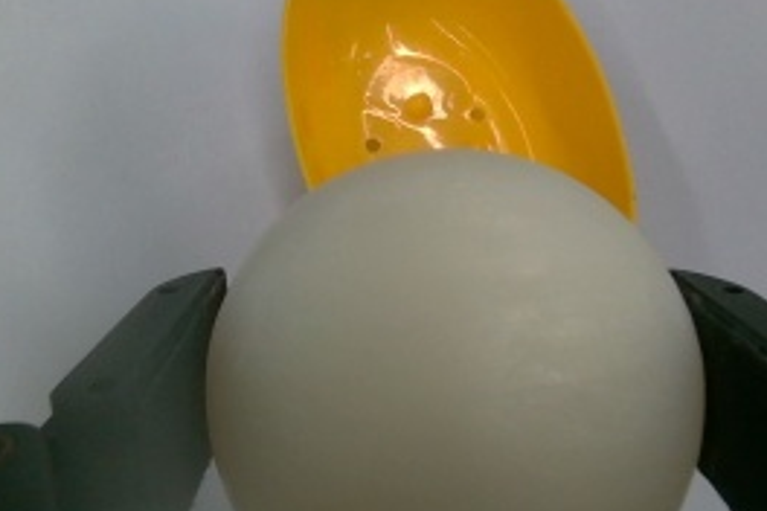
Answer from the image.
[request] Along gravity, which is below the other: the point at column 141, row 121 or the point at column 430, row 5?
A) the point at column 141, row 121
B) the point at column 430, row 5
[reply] A
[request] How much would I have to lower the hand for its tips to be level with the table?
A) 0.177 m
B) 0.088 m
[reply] B
